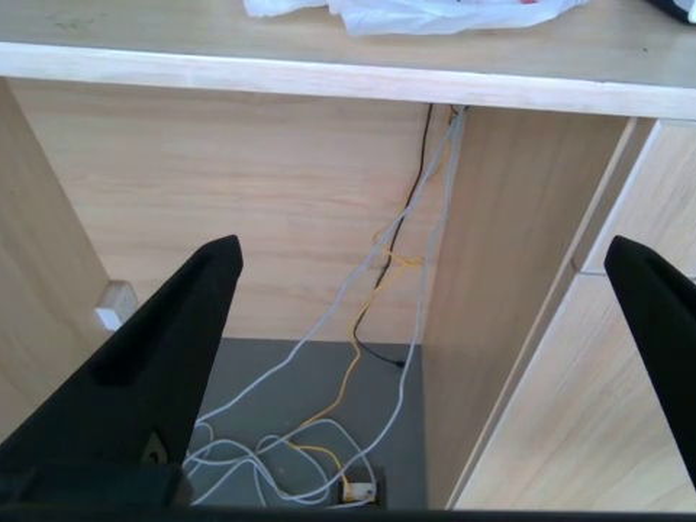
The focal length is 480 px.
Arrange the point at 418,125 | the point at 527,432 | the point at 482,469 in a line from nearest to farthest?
the point at 527,432 → the point at 482,469 → the point at 418,125

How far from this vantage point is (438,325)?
98.3cm

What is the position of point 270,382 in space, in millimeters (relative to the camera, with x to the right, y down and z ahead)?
(-188, 303, 1204)

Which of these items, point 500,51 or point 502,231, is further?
point 502,231

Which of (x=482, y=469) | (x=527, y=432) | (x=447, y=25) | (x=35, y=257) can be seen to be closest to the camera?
(x=447, y=25)

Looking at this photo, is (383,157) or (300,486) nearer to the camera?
(383,157)

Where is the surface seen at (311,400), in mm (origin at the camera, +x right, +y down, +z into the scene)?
(-86, 343, 1169)

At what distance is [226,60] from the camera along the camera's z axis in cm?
26.4

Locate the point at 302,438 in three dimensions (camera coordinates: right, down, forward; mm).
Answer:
(-103, 415, 1117)

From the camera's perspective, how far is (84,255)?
106.5 cm

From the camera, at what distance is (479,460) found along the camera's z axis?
625 millimetres

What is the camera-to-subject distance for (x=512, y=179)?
53.3 cm

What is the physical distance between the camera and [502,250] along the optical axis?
56.0cm

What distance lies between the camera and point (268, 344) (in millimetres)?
1271

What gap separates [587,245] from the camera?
0.355 meters

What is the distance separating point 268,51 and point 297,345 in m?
1.043

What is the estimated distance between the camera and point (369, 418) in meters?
1.137

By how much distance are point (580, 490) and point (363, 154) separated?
2.174ft

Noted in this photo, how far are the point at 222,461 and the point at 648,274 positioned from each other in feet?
3.750

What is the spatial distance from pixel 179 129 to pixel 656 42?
0.785 m

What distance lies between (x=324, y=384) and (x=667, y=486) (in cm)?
74.9

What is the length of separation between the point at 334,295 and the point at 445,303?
0.328m
